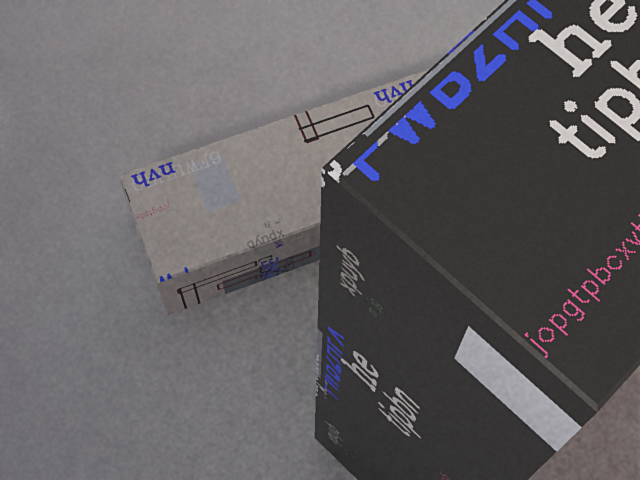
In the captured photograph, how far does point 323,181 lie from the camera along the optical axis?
0.204m

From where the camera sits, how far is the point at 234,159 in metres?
0.414

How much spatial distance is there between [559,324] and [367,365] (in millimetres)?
94

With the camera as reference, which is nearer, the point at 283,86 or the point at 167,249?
the point at 167,249

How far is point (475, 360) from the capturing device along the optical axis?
8.29 inches

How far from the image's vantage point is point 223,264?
40.3 cm

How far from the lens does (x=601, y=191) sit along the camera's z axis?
197mm

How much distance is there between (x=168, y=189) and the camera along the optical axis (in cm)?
40.9

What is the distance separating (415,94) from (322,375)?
0.137 m

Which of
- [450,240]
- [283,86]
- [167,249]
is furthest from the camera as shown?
[283,86]

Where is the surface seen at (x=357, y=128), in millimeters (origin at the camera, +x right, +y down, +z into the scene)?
(14, -42, 419)

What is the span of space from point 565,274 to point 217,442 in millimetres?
244

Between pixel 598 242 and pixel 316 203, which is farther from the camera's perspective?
pixel 316 203

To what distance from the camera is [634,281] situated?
0.191 metres

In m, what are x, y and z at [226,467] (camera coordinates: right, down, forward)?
(-0.034, 0.084, 0.407)

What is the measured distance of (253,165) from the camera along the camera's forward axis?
1.354 ft

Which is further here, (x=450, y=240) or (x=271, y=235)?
(x=271, y=235)

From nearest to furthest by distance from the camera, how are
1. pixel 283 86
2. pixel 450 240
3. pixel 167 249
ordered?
pixel 450 240 < pixel 167 249 < pixel 283 86

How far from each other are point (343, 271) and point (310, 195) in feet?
0.577

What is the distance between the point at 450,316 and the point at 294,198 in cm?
20.9

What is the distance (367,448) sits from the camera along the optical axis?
0.350 meters

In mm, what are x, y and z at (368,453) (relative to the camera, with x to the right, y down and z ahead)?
(16, 68, 354)

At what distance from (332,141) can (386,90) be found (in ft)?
0.100
